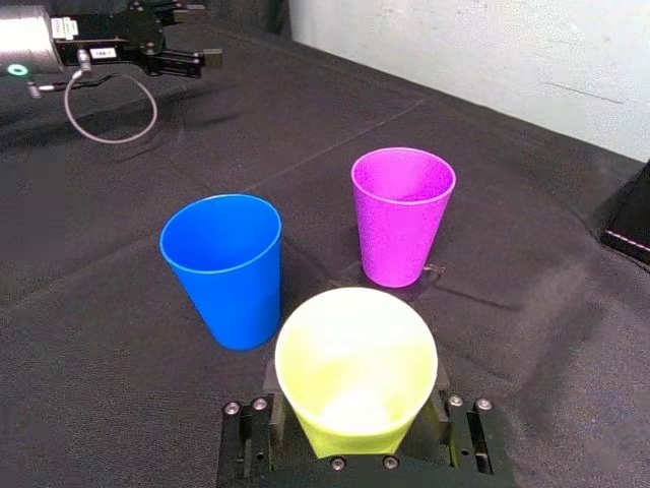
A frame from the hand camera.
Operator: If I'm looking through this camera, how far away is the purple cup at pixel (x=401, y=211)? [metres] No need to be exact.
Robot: approx. 0.23 metres
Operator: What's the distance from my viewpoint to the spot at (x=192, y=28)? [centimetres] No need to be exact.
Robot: approx. 78 centimetres
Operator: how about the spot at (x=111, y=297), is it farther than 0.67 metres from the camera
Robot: no
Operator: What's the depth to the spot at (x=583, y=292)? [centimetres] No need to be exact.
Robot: approx. 28 centimetres
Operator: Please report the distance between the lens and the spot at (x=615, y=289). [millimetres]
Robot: approx. 282 millimetres
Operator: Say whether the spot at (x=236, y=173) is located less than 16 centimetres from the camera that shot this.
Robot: no
